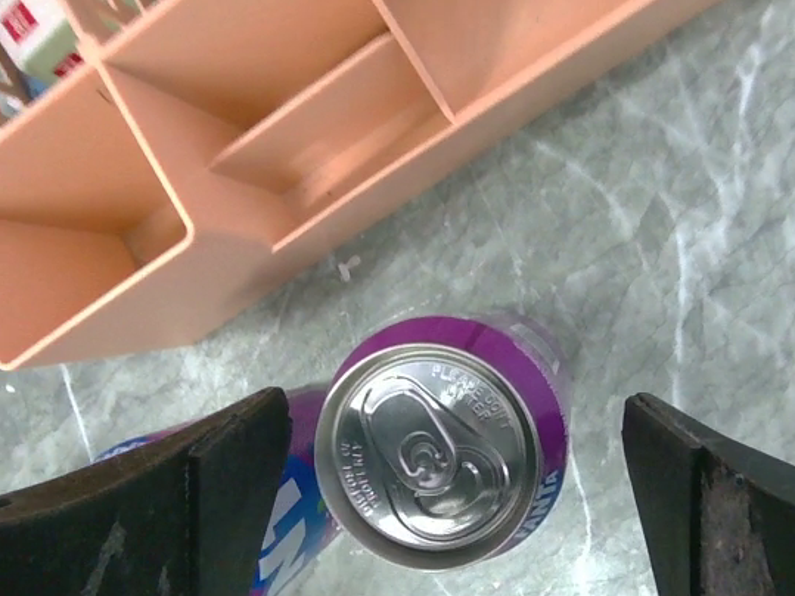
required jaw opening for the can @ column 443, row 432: 61 millimetres
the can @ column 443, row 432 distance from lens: 133 millimetres
